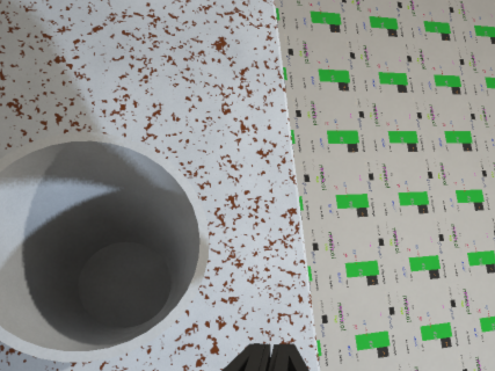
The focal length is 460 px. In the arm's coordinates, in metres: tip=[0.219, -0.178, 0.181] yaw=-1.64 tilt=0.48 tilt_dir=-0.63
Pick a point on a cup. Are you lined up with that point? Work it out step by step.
Cup: pixel (79, 247)
Going straight down, the gripper lands at: (227, 351)
Offset right in the picture ≈ -0.072 m
Offset up in the picture ≈ 0.047 m
Picture right, in the arm's axes = (cos(yaw), sin(yaw)) = (cos(-1.64), sin(-1.64)) = (-0.069, -0.998)
Picture up, in the arm's axes = (-sin(yaw), cos(yaw)) = (0.998, -0.069)
Move = offset right * picture right + offset up * picture up = -0.072 * (-0.069, -0.998) + 0.047 * (0.998, -0.069) = (0.052, 0.069) m
New position = tip + move = (0.219, -0.178) + (0.052, 0.069) = (0.271, -0.109) m
Distance to move = sqrt(0.052^2 + 0.069^2) = 0.086 m
Lined up (within 0.02 m)? 0.086 >= 0.02, so no
